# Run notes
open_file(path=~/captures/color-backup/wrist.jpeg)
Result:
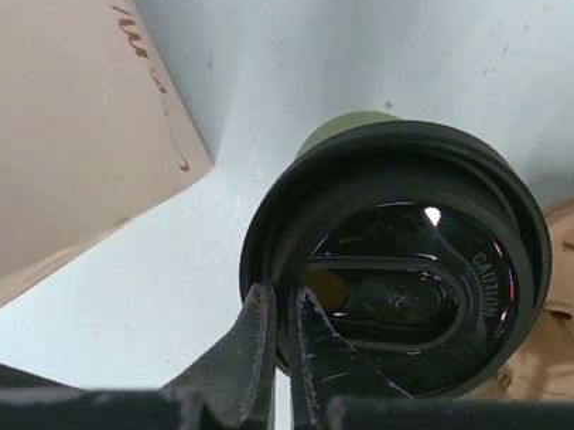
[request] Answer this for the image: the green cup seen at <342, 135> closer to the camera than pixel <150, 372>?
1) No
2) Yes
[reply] 2
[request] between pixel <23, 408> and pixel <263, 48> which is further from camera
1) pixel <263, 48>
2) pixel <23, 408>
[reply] 1
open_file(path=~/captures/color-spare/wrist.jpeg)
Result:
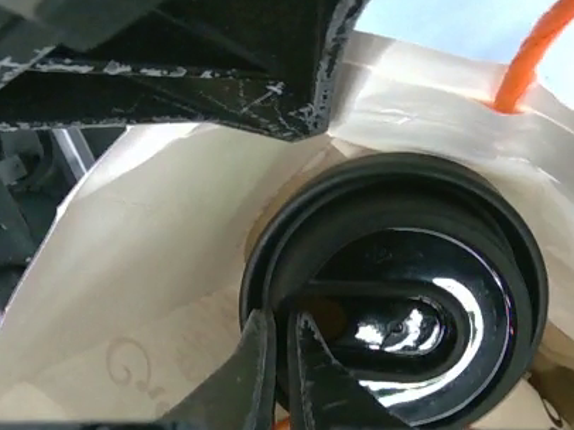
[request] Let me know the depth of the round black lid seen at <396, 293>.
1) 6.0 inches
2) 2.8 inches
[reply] 1
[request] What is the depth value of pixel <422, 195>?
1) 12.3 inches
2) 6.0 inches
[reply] 2
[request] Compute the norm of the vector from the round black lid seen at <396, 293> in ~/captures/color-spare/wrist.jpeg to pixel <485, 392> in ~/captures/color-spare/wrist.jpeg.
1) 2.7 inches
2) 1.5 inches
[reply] 2
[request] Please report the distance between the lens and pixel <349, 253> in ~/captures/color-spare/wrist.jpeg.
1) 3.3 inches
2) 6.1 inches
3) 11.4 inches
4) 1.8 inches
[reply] 2
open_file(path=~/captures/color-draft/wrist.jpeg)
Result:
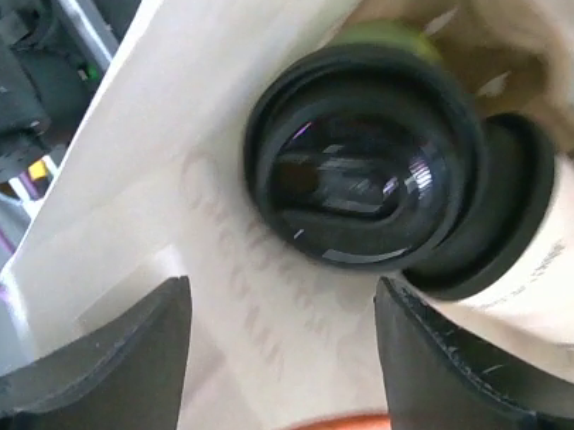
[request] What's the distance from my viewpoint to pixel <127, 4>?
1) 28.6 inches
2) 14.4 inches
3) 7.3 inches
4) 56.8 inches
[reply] 2
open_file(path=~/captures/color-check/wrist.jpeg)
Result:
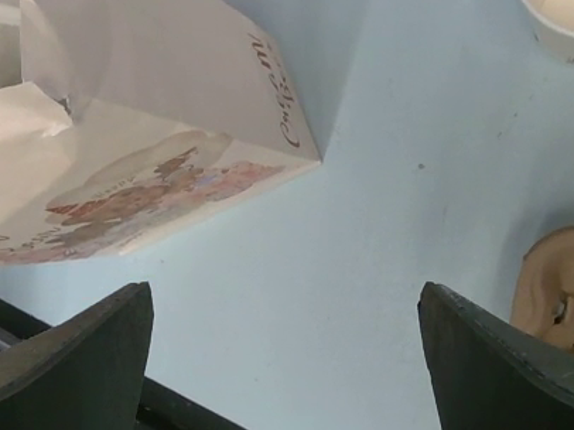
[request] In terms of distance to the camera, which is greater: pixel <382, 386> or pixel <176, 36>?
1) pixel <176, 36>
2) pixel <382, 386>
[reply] 2
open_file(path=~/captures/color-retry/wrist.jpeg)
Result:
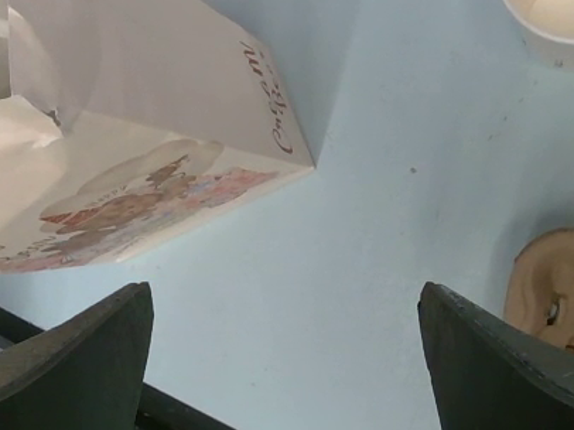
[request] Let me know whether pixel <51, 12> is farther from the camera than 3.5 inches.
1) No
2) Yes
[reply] 2
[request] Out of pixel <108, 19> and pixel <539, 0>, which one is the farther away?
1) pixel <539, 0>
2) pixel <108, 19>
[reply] 1
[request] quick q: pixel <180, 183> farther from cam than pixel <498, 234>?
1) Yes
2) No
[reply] 2
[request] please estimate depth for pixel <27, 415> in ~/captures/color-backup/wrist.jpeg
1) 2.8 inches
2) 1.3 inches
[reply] 2
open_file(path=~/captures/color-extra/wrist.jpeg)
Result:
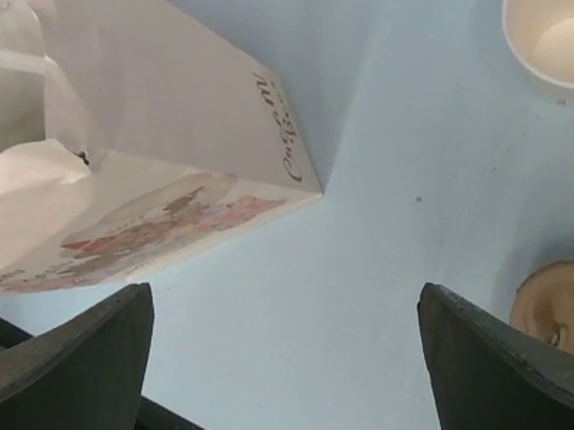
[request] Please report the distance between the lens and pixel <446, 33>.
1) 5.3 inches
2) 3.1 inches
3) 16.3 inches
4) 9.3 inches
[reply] 3
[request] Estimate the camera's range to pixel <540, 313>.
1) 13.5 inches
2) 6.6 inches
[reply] 1
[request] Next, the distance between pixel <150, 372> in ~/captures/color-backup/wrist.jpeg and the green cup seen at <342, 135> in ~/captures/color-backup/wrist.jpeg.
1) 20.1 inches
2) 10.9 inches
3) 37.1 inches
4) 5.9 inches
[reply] 2
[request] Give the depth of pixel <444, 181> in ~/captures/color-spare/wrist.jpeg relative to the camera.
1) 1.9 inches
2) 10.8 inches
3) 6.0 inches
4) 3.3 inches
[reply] 3
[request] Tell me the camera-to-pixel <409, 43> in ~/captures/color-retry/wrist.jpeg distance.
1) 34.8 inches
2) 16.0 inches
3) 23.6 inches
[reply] 2
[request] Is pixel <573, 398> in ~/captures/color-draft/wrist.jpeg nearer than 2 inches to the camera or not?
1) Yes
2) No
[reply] 2
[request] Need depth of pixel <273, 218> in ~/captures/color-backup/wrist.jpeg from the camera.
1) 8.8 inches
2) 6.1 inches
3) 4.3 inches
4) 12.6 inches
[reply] 2
